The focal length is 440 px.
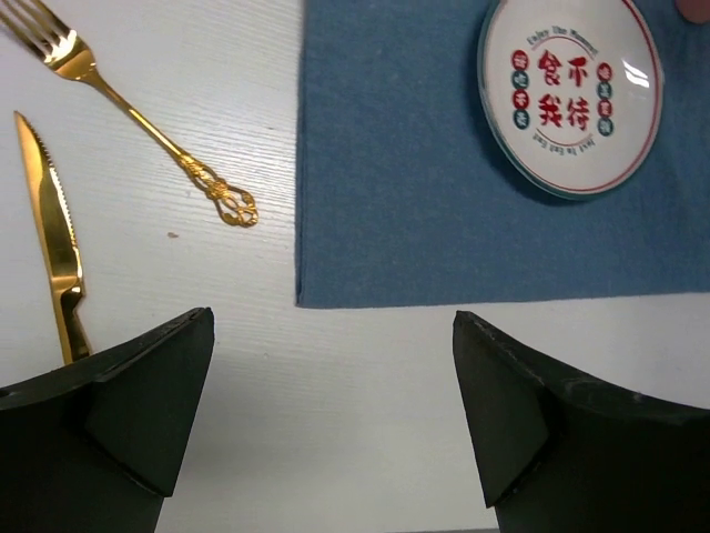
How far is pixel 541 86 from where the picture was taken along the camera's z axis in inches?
14.87

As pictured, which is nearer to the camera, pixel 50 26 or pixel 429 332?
pixel 50 26

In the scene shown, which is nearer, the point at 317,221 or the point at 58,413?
the point at 58,413

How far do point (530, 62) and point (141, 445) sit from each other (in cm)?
40.7

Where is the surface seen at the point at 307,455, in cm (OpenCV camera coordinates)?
(-2.9, 13.9, 32.6)

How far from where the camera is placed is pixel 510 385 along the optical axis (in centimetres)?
9.6

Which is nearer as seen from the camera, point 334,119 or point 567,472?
point 567,472

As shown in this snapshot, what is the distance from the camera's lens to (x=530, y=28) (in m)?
0.372

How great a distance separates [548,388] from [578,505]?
2.0 cm

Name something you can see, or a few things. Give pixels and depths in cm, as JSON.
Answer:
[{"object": "dinner table", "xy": [366, 378], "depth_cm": 33.9}]

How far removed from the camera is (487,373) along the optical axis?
0.367 ft

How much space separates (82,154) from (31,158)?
0.028 meters

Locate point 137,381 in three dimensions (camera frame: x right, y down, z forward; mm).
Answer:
(-47, 25, 97)

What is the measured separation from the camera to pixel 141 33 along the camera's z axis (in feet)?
0.928

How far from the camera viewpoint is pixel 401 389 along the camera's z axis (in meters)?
0.348

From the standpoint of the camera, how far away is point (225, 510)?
30.8 centimetres

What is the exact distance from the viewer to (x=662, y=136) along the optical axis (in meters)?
0.425

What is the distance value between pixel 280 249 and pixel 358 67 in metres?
0.150
